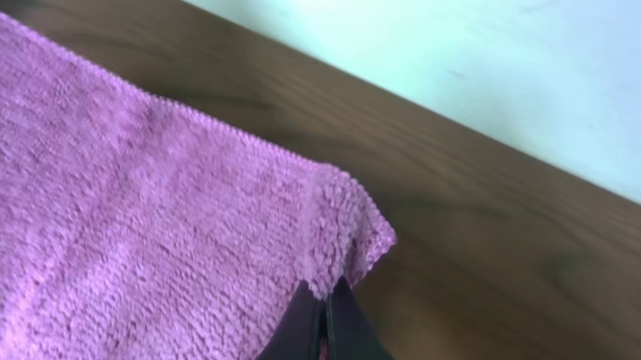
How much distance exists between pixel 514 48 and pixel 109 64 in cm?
32.6

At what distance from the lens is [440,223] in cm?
25.2

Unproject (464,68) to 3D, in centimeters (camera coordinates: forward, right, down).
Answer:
(28.1, 12.0, -9.3)

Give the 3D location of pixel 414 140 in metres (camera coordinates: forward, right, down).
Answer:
(0.281, 0.078, -0.033)

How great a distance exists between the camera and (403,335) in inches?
8.54

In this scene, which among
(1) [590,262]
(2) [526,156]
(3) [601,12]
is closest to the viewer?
(3) [601,12]

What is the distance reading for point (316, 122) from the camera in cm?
27.9

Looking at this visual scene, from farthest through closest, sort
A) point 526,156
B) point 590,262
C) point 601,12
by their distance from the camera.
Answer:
point 526,156 > point 590,262 > point 601,12

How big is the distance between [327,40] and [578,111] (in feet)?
0.710

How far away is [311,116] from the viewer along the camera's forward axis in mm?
281

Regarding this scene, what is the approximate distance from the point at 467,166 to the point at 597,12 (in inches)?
5.00

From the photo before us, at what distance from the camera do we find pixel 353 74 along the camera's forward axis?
326mm

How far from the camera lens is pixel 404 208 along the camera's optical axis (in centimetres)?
25.4

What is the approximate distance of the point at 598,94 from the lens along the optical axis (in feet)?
0.821

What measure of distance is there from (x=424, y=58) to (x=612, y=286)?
223mm

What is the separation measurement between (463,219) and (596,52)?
145 mm

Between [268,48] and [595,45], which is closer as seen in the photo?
[595,45]

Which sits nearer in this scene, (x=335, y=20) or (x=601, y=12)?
(x=601, y=12)

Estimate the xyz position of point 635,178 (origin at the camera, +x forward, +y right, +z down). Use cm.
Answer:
(28.0, 26.1, -0.1)

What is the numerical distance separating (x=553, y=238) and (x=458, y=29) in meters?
0.175

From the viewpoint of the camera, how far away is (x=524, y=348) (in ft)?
0.724

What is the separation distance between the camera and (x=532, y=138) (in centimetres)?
29.2

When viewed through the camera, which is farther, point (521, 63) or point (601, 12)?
point (521, 63)
